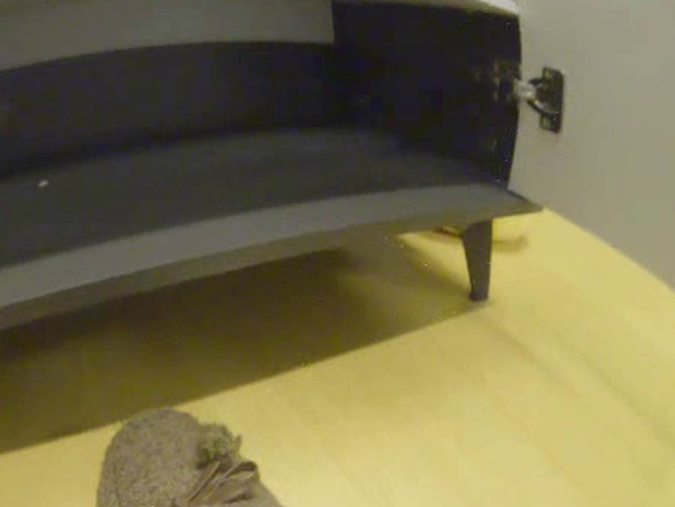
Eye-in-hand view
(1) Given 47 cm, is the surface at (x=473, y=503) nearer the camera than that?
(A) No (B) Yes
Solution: (B) Yes
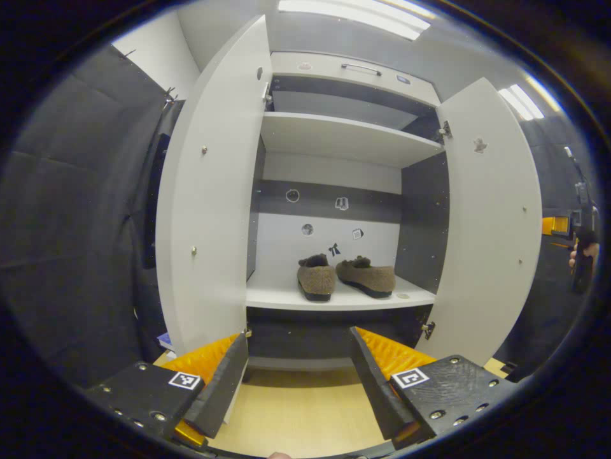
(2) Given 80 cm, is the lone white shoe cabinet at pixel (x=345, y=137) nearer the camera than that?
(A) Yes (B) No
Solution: (A) Yes
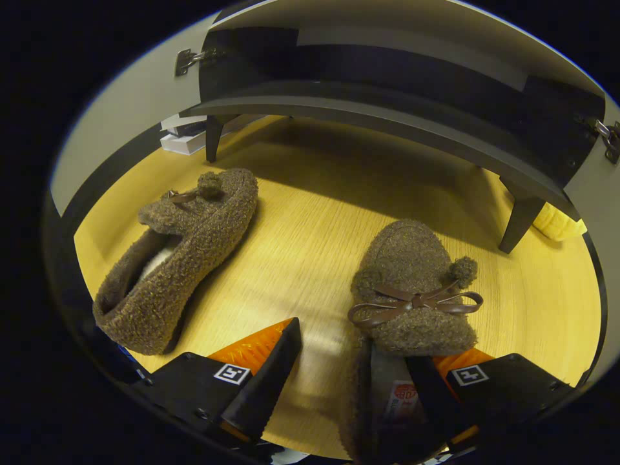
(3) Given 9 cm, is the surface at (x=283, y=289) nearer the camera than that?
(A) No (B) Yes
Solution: (A) No
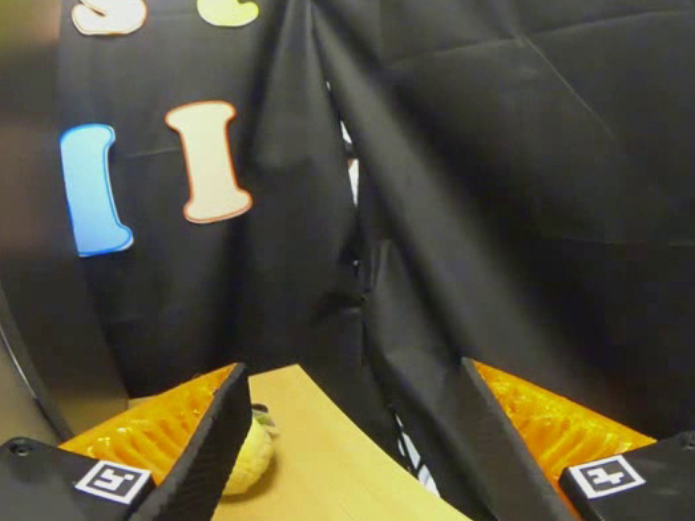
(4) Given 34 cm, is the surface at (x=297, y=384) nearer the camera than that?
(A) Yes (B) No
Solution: (B) No
